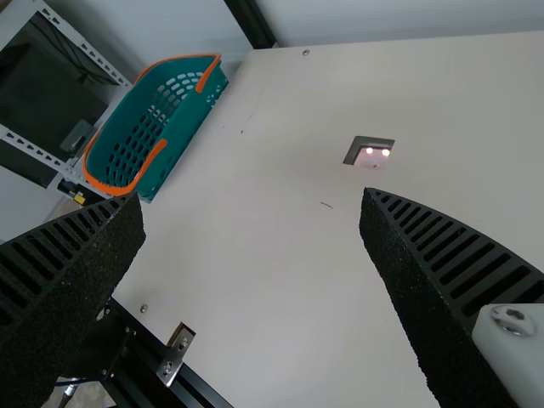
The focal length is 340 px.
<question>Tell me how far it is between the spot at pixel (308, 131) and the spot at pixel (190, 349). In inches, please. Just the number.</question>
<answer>14.9</answer>
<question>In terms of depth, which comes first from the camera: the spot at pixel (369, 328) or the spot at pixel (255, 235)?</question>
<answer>spot at pixel (369, 328)</answer>
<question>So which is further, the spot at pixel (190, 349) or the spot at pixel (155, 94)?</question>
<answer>spot at pixel (155, 94)</answer>
